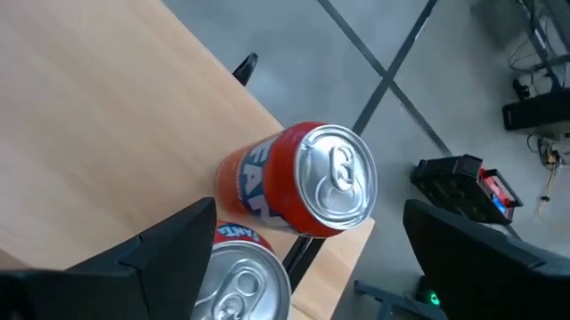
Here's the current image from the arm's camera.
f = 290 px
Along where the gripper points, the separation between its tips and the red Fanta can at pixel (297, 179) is 2.8 cm.
